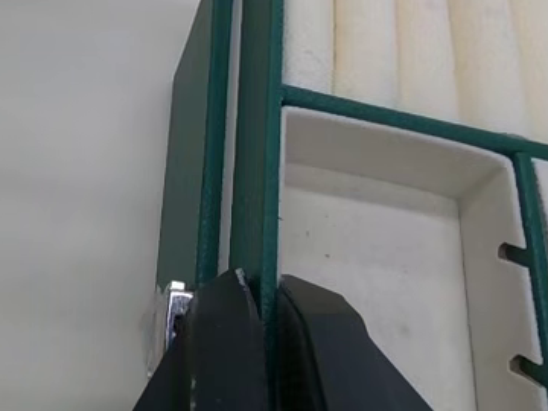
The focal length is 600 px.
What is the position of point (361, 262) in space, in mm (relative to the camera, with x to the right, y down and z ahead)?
(18, 12, 130)

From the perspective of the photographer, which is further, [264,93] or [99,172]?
[99,172]

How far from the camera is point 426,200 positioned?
5.54 inches

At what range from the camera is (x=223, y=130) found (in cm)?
13.7

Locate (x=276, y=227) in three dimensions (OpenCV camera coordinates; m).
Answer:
(0.000, 0.004, 0.100)

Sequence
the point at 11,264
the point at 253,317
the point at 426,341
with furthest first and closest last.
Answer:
1. the point at 11,264
2. the point at 426,341
3. the point at 253,317

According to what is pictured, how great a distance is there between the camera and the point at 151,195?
0.189 meters

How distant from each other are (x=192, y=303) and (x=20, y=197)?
111 millimetres

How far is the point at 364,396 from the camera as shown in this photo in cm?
6.7

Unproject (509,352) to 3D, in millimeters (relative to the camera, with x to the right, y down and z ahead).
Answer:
(46, 29, 121)

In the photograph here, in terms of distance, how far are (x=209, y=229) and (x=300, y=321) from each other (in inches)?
1.97

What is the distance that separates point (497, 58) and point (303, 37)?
0.158ft

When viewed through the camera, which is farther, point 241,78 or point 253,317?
point 241,78

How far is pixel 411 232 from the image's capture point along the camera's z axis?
0.448ft

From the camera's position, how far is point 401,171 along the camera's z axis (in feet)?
0.442

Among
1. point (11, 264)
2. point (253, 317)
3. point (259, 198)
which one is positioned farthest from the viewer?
point (11, 264)

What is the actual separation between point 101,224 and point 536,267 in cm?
11.9

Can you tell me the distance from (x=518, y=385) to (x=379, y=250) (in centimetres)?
3.8

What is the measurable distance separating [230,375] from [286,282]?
28mm

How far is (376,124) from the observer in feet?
0.401

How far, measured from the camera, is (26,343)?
15.6 cm

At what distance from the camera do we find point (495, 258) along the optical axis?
0.424ft

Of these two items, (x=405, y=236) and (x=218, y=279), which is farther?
(x=405, y=236)
